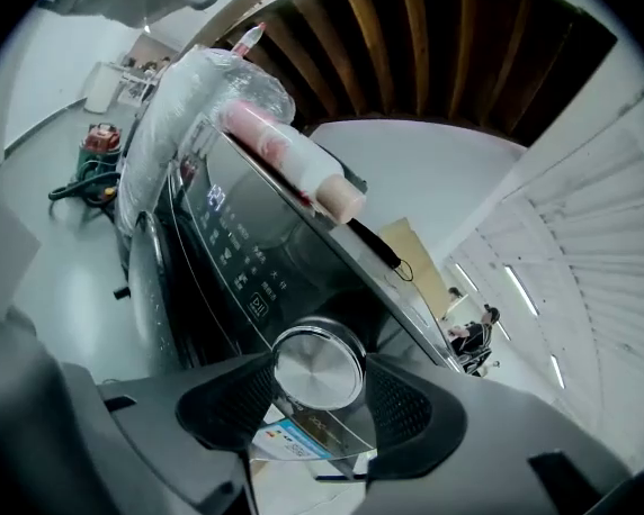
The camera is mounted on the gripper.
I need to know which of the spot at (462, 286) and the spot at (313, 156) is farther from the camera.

the spot at (462, 286)

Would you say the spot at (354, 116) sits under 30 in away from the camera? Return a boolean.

false

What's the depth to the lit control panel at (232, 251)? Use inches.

4.7 in

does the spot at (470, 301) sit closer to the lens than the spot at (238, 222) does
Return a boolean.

false

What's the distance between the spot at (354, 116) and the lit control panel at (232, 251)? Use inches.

72.8 in

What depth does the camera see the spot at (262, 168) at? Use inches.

5.1 in

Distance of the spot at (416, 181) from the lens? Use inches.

49.8 in

